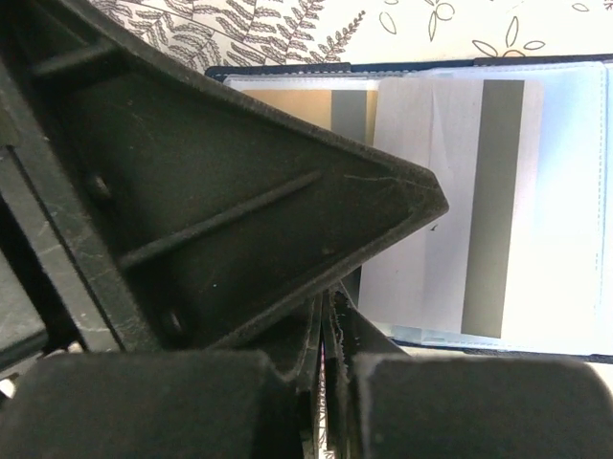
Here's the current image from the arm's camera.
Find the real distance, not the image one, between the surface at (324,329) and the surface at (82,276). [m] ~0.050m
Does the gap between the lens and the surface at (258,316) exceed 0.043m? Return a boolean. true
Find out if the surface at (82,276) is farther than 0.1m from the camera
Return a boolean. false
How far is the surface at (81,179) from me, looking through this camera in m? ~0.079m
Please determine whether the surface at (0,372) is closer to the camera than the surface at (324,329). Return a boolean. true
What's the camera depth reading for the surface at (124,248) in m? ~0.083m
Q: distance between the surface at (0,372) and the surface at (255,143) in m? ~0.064m
